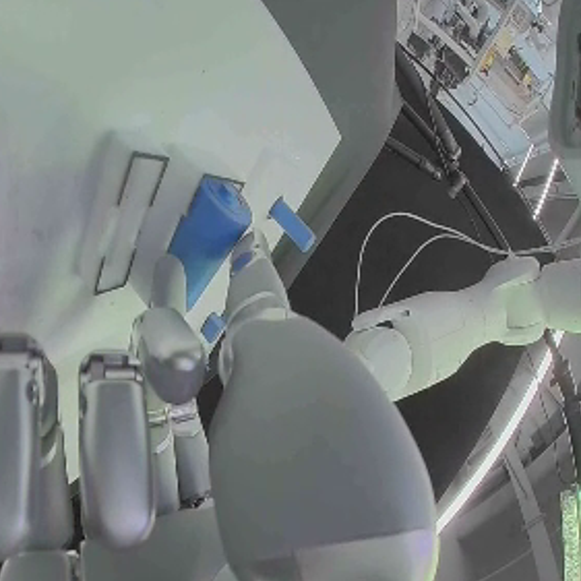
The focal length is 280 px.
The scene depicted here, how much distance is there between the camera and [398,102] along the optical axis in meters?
0.55

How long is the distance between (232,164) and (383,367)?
296 millimetres

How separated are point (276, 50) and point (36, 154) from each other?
12.2 centimetres

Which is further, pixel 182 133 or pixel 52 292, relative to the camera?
pixel 182 133

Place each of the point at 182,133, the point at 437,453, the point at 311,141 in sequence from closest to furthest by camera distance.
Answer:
the point at 182,133, the point at 311,141, the point at 437,453

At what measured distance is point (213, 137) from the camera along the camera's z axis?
132 millimetres

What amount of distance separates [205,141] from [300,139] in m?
0.12

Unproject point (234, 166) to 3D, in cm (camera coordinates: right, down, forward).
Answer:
(-3.2, -6.1, 16.3)

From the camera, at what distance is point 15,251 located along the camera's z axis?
63mm

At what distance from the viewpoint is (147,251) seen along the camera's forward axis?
0.12 m

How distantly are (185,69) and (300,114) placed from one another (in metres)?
0.12

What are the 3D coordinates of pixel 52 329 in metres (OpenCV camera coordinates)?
(-0.108, 0.011, 0.096)

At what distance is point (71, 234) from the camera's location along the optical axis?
8.4 cm

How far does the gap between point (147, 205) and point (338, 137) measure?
26.2 cm

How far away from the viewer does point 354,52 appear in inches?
8.52

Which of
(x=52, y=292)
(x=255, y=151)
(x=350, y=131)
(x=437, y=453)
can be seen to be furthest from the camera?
(x=437, y=453)

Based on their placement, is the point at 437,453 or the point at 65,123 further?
the point at 437,453

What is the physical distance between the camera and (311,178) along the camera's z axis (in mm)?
310

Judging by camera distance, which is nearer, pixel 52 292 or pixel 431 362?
pixel 52 292

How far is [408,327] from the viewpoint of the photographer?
0.39 meters

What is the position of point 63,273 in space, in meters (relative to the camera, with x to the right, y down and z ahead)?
(-0.092, -0.009, 0.089)

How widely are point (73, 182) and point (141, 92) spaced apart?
35 millimetres

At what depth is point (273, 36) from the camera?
0.12 metres
